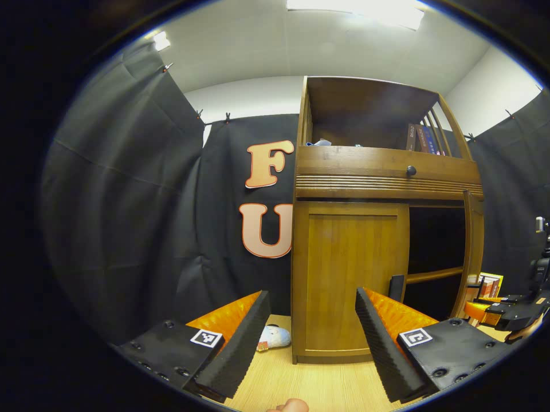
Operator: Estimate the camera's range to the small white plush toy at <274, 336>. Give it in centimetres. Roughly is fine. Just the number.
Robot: 49
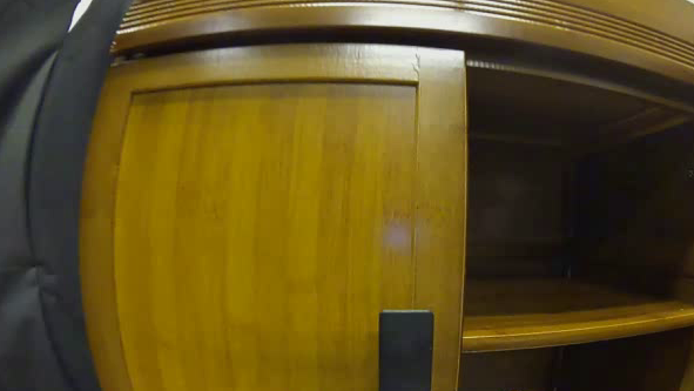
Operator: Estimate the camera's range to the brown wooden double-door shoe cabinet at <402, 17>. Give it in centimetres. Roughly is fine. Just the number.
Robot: 22
